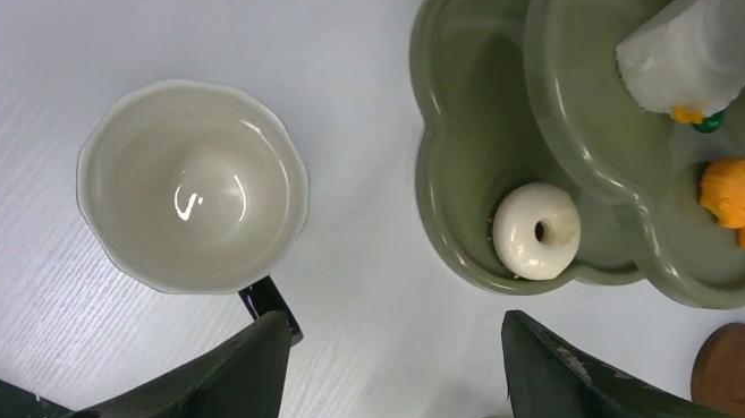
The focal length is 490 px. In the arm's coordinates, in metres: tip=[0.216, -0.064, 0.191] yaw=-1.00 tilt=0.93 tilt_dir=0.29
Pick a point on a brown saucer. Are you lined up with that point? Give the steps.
Brown saucer: pixel (738, 366)
Where the gripper would land if lowered straight down: (299, 288)
Offset right in the image: about 0.402 m
Offset up in the image: about -0.082 m
Image right, in the arm's axes = (cos(yaw), sin(yaw)) = (cos(-1.00), sin(-1.00)) = (0.540, -0.841)
Image up, in the arm's axes = (-sin(yaw), cos(yaw)) = (0.841, 0.540)
Move = offset right * image right + offset up * image up = 0.402 * (0.540, -0.841) + (-0.082) * (0.841, 0.540) = (0.148, -0.382) m
New position = tip + move = (0.216, -0.064) + (0.148, -0.382) = (0.364, -0.446) m
Distance to move = sqrt(0.148^2 + (-0.382)^2) = 0.410 m
Lined up (within 0.02 m)? 0.410 >= 0.02, so no
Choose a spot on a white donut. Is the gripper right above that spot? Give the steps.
White donut: pixel (535, 219)
Where the gripper would land if lowered straight down: (299, 288)
Offset right in the image: about 0.156 m
Offset up in the image: about 0.047 m
Image right, in the arm's axes = (cos(yaw), sin(yaw)) = (cos(-1.00), sin(-1.00)) = (0.540, -0.841)
Image up, in the arm's axes = (-sin(yaw), cos(yaw)) = (0.841, 0.540)
Move = offset right * image right + offset up * image up = 0.156 * (0.540, -0.841) + 0.047 * (0.841, 0.540) = (0.124, -0.106) m
New position = tip + move = (0.216, -0.064) + (0.124, -0.106) = (0.340, -0.170) m
Distance to move = sqrt(0.124^2 + (-0.106)^2) = 0.163 m
Lined up (within 0.02 m)? 0.163 >= 0.02, so no
